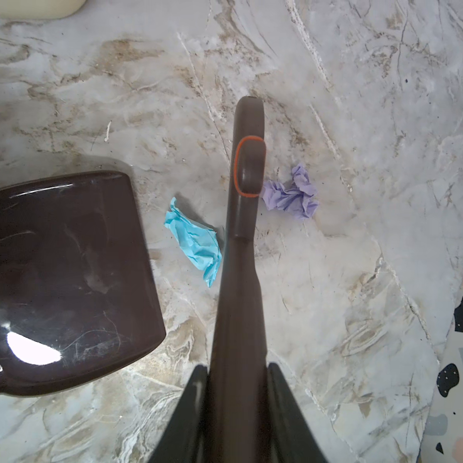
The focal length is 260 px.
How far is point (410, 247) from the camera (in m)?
0.345
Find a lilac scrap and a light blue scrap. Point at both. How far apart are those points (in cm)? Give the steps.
Lilac scrap: pixel (294, 200), depth ≈ 28.6 cm
Light blue scrap: pixel (196, 237), depth ≈ 26.9 cm
Difference across the image ≈ 11.1 cm
Depth difference = 28.6 − 26.9 = 1.7 cm
Total distance = √(difference across the image² + depth difference²) = √(11.1² + 1.7²) = 11.2 cm
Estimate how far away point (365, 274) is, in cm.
32.7
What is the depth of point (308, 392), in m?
0.308
